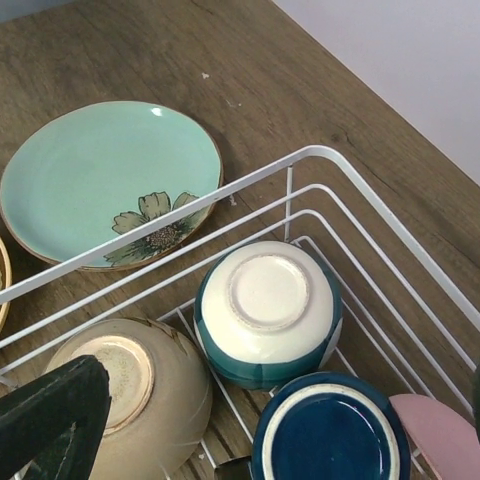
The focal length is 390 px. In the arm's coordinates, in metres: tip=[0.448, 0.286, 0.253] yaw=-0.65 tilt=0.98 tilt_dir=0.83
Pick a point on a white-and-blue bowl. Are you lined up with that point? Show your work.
White-and-blue bowl: pixel (269, 300)
Spot straight below the gripper: (259, 428)
Error right in the image ≈ 0.004 m
Error up in the image ≈ 0.080 m
Image right, in the arm's axes = (cos(yaw), sin(yaw)) = (cos(-0.65), sin(-0.65)) = (0.796, -0.605)
Image up, in the arm's axes = (-sin(yaw), cos(yaw)) = (0.605, 0.796)
Move = error right × image right + error up × image up = 0.004 × (0.796, -0.605) + 0.080 × (0.605, 0.796) = (0.052, 0.061) m
Goal = tip + move = (0.448, 0.286) + (0.052, 0.061) = (0.500, 0.347) m
Distance to move = √(0.052² + 0.061²) = 0.080 m
Lined up (within 0.02 m)? 0.080 ≥ 0.02, so no
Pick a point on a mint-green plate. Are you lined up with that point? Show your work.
Mint-green plate: pixel (111, 165)
Spot straight below the gripper: (259, 428)
Error right in the image ≈ -0.154 m
Error up in the image ≈ 0.245 m
Image right, in the arm's axes = (cos(yaw), sin(yaw)) = (cos(-0.65), sin(-0.65)) = (0.796, -0.605)
Image up, in the arm's axes = (-sin(yaw), cos(yaw)) = (0.605, 0.796)
Move = error right × image right + error up × image up = -0.154 × (0.796, -0.605) + 0.245 × (0.605, 0.796) = (0.026, 0.288) m
Goal = tip + move = (0.448, 0.286) + (0.026, 0.288) = (0.474, 0.574) m
Distance to move = √(0.026² + 0.288²) = 0.289 m
Lined up (within 0.02 m)? 0.289 ≥ 0.02, so no
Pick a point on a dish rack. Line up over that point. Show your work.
Dish rack: pixel (356, 309)
Spot straight below the gripper: (259, 428)
Error right in the image ≈ 0.089 m
Error up in the image ≈ 0.106 m
Image right, in the arm's axes = (cos(yaw), sin(yaw)) = (cos(-0.65), sin(-0.65)) = (0.796, -0.605)
Image up, in the arm's axes = (-sin(yaw), cos(yaw)) = (0.605, 0.796)
Move = error right × image right + error up × image up = 0.089 × (0.796, -0.605) + 0.106 × (0.605, 0.796) = (0.135, 0.031) m
Goal = tip + move = (0.448, 0.286) + (0.135, 0.031) = (0.583, 0.317) m
Distance to move = √(0.135² + 0.031²) = 0.139 m
Already lined up (within 0.02 m)? 0.139 ≥ 0.02, so no
